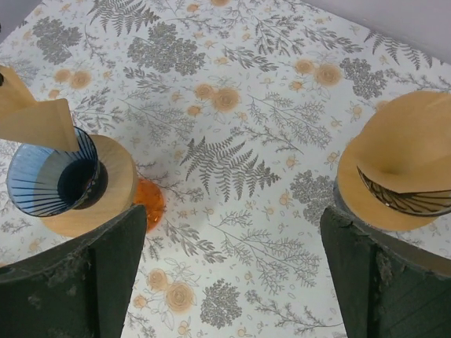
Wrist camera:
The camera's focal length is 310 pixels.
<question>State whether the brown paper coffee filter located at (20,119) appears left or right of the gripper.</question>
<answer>left</answer>
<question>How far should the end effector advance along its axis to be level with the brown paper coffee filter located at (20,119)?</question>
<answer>around 0.119 m</answer>
